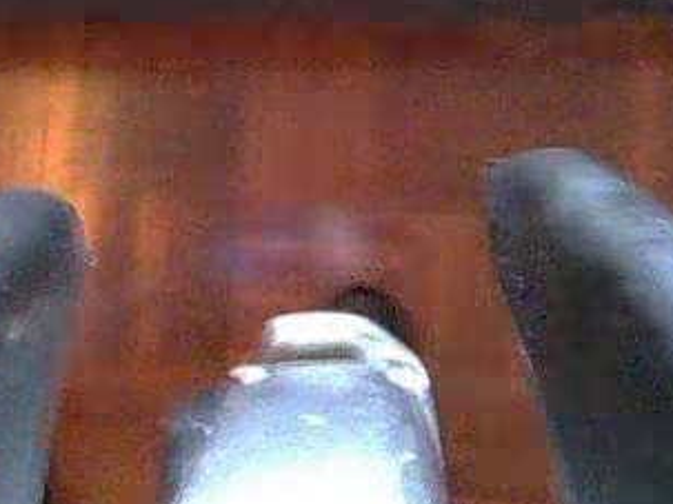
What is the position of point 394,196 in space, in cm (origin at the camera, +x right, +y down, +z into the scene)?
(4.3, -4.4, 70.0)

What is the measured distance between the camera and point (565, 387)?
8.6cm

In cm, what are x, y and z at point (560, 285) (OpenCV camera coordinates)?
(2.0, 0.3, 8.5)

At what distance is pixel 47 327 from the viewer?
86 millimetres

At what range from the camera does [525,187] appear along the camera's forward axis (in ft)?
0.31

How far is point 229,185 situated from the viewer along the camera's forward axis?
700mm

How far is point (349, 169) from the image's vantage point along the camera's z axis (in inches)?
27.52

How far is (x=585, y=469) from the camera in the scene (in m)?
0.08

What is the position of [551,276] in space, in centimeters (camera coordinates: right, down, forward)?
(2.0, 0.2, 8.6)

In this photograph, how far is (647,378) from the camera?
0.07 meters

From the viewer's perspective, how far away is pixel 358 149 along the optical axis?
2.288ft

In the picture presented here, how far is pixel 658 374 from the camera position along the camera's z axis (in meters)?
0.07
